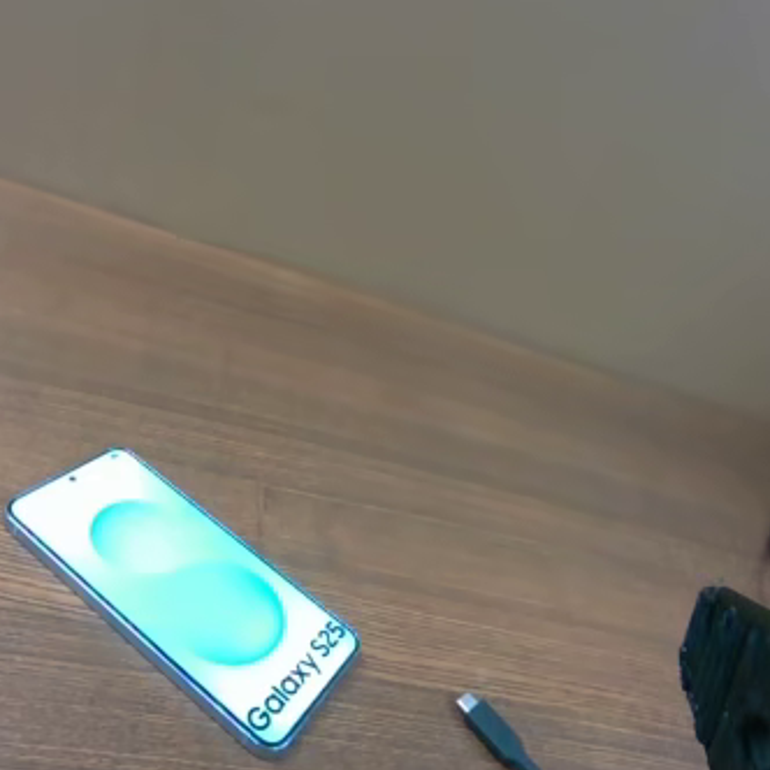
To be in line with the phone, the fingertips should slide 0.039 meters to the left.
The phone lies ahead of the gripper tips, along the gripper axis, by 0.153 meters.
